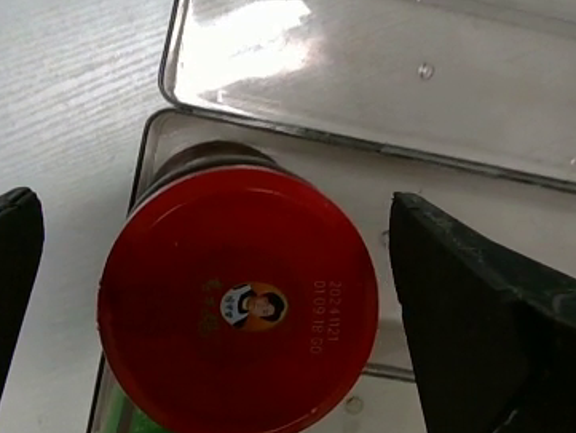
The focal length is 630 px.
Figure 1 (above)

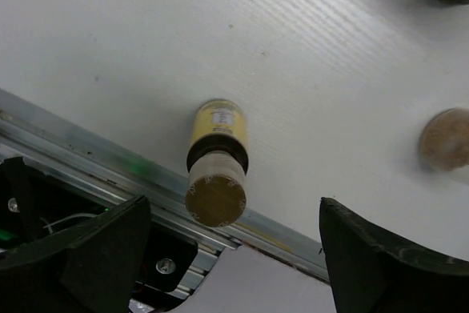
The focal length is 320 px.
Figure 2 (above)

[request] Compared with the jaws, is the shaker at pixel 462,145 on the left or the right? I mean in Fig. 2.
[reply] right
